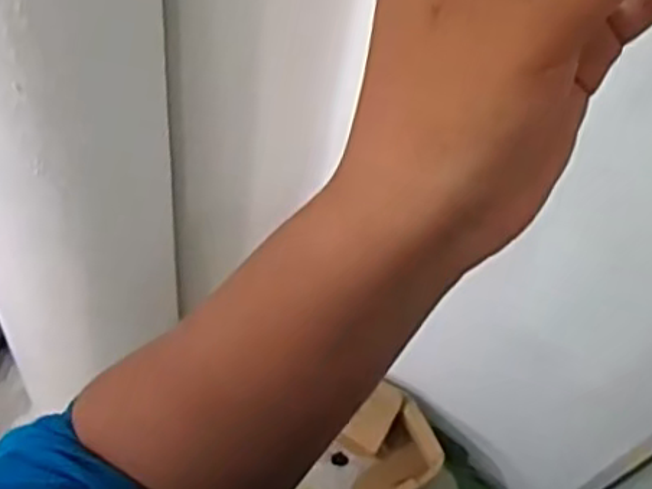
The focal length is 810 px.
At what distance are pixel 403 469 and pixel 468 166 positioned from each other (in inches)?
44.19

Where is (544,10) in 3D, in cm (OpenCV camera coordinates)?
(5.3, -5.8, 20.9)

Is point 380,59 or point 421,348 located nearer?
point 380,59

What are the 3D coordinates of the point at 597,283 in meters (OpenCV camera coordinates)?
(0.312, 0.045, 0.991)

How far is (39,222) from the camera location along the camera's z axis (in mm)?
902

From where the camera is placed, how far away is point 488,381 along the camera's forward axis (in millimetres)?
1202

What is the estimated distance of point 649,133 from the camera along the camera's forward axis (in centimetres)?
83.3

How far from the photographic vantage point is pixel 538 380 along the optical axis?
1.143 m

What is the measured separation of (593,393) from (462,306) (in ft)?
0.656

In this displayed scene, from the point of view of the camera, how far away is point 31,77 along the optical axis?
2.386 ft

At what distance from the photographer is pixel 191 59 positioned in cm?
98.0

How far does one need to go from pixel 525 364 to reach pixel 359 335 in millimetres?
912

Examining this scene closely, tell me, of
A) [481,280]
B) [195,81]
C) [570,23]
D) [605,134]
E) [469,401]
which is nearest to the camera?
[570,23]

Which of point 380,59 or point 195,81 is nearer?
point 380,59

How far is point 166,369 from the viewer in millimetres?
323

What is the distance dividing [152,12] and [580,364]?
26.77 inches

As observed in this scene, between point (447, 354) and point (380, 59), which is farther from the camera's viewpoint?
point (447, 354)

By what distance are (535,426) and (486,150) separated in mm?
1018

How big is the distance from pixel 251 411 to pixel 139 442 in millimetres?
63

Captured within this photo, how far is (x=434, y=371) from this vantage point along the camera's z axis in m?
1.268

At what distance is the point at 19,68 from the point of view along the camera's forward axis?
2.335ft

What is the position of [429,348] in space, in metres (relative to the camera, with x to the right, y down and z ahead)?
(0.151, 0.156, 1.248)

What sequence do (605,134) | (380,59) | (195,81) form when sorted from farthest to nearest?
(195,81) > (605,134) > (380,59)
